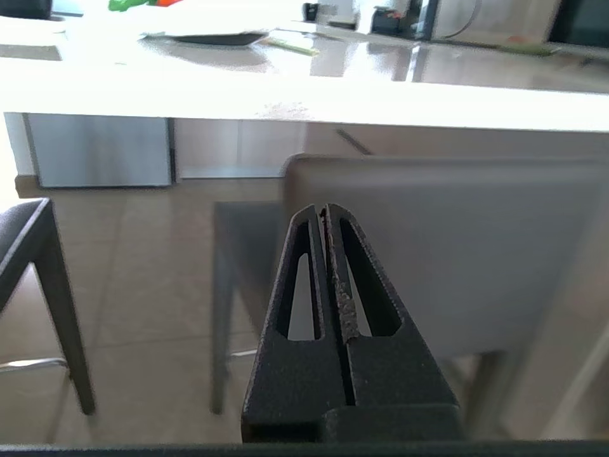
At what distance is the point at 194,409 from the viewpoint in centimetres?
98.8

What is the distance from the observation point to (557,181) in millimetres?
408

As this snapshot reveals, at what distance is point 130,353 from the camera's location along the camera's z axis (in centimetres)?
111.2

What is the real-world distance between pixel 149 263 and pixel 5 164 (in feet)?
4.071

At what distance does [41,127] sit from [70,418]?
141.6 cm

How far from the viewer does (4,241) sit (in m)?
0.537

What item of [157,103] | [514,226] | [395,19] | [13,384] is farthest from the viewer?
[395,19]

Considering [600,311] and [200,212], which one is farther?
[200,212]

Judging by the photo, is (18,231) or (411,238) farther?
(18,231)

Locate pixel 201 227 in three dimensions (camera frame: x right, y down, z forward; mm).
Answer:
(-447, -3, 1762)

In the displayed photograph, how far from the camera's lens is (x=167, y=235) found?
66.05 inches

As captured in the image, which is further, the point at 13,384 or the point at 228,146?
the point at 228,146

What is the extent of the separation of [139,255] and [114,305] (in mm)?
292

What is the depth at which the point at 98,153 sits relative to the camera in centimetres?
193.0

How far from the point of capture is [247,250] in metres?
0.608

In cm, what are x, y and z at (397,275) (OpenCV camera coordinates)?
(9.0, 4.6, 40.1)

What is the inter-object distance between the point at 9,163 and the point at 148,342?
1.598 meters

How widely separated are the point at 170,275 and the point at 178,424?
23.83 inches

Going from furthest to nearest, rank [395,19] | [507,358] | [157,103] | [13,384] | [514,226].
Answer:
[395,19], [13,384], [507,358], [514,226], [157,103]

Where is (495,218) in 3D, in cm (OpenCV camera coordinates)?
(18.7, -1.0, 40.4)

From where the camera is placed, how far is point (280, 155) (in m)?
2.301

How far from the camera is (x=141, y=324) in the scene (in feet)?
4.001

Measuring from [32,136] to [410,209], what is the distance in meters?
2.015
